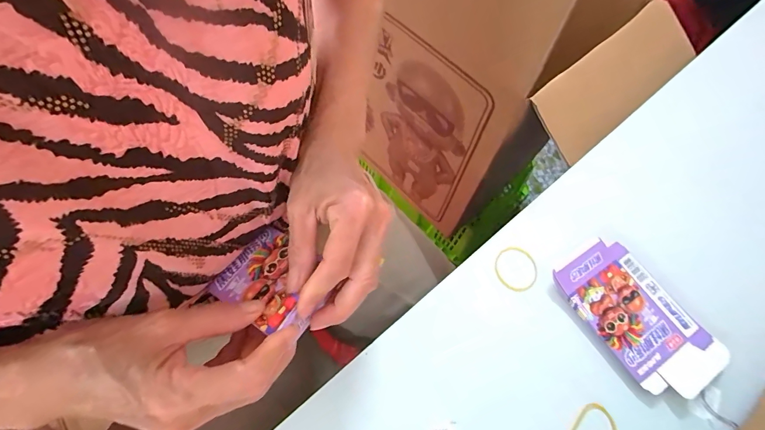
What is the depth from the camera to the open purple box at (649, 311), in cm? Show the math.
Edge pixels: (573, 258), (705, 388)
True size parallel to the image plane ≈ 17.1 cm
Size in the image = √((705 − 573)² + (388 − 258)²) = 185 px
Focal length ≈ 380 px
Depth = focal length × true size ÷ size in the image = 380 × 17.1 ÷ 185 = 35.1 cm
